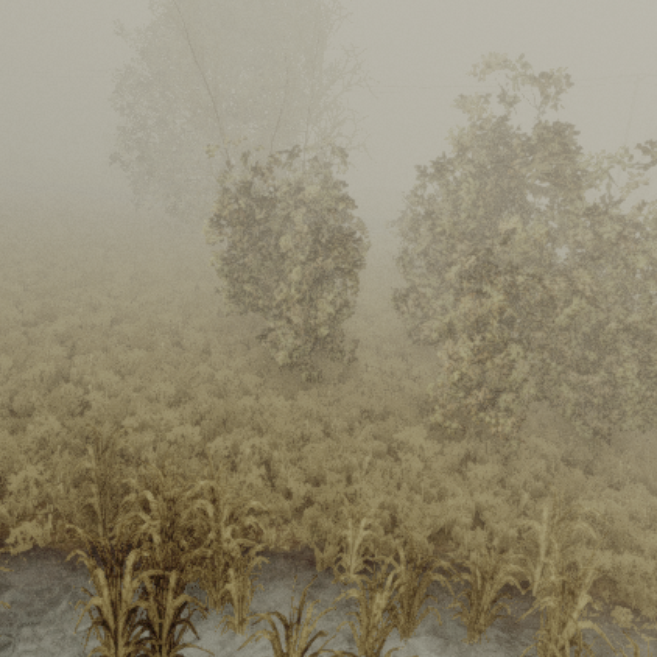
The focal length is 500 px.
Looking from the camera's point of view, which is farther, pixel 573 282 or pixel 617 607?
pixel 573 282

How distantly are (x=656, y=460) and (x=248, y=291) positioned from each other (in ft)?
29.1

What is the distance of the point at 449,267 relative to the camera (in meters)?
10.8

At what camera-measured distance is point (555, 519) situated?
6413 millimetres

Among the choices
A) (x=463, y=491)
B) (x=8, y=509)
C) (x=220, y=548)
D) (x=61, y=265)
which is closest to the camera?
(x=220, y=548)

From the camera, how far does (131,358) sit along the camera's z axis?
1113cm

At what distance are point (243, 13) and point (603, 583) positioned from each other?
24218 mm

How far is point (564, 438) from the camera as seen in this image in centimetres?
1019

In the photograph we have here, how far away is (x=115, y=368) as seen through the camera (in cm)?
1134

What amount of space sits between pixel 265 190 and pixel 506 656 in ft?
47.6

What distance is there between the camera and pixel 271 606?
649cm

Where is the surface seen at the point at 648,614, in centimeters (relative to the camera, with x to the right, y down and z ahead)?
(396, 349, 678)

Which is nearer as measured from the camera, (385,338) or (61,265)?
(385,338)

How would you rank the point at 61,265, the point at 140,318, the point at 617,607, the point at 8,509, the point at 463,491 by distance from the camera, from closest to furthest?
the point at 617,607, the point at 8,509, the point at 463,491, the point at 140,318, the point at 61,265

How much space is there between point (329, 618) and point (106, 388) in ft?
21.4

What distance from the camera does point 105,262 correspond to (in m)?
19.9

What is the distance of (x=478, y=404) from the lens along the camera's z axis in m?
9.60

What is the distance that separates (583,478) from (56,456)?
858 cm

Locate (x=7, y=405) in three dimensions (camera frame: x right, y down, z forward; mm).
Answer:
(-6277, 1453, 9777)

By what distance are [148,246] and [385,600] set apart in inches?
786
